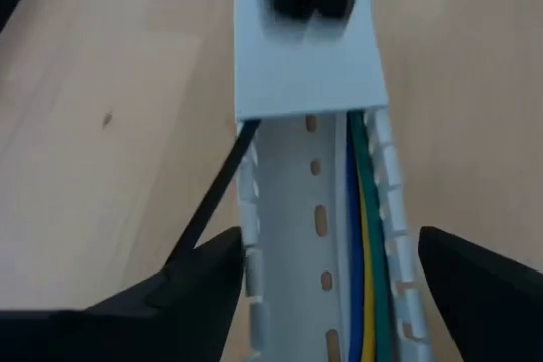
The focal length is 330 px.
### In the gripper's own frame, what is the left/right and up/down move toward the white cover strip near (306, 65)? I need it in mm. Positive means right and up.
(-11, 55)

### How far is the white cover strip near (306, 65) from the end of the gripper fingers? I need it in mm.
60

